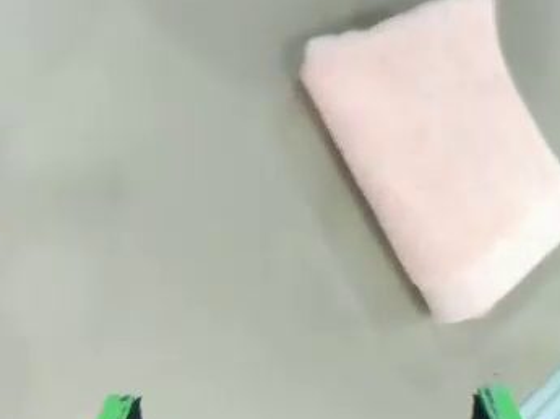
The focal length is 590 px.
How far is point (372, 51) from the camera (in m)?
0.455
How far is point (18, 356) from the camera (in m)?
0.372
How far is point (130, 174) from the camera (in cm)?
42.3
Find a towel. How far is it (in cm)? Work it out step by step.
Location: (445, 150)
Edge pixels: (389, 20), (510, 291)
Size in pixels = sqrt((510 - 389)**2 + (291 - 20)**2) = 297 px
Actual size ~ 24.6 cm
Depth = focal length * actual size / size in pixels = 590 * 24.6 / 297 = 48.9 cm
